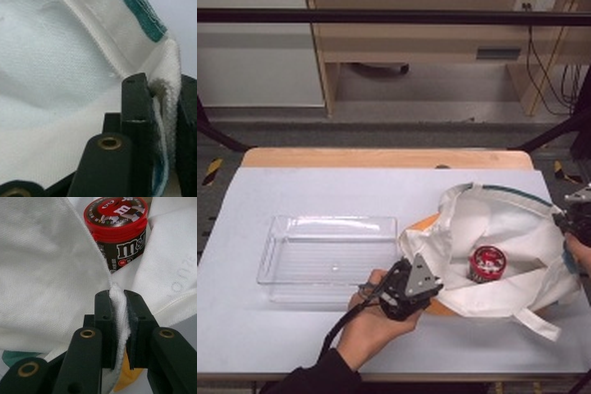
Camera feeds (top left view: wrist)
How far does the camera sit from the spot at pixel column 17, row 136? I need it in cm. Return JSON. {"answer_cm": 18.8}
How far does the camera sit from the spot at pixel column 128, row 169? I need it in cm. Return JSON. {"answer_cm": 6.2}
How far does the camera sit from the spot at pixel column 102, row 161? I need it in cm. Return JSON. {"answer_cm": 6.5}
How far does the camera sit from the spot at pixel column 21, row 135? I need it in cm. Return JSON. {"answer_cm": 18.7}
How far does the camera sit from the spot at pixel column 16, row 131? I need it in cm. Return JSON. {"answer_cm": 18.8}
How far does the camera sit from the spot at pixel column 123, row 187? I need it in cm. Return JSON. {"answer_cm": 5.8}
